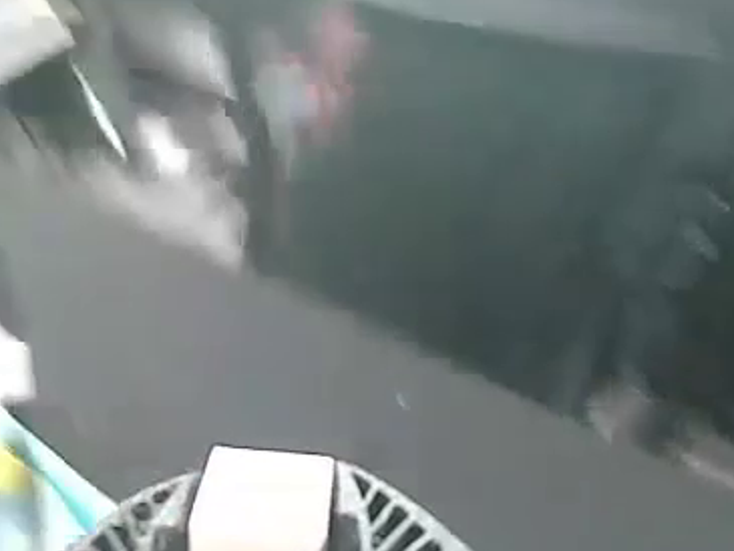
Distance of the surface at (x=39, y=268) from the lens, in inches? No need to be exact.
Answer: 25
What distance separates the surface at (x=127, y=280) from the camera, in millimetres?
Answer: 624
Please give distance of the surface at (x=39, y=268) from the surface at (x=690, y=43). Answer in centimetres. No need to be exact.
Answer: 50
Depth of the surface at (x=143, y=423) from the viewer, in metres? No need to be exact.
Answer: 0.50
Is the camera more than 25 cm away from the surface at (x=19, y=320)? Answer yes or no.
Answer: yes
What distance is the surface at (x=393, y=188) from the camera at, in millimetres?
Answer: 833
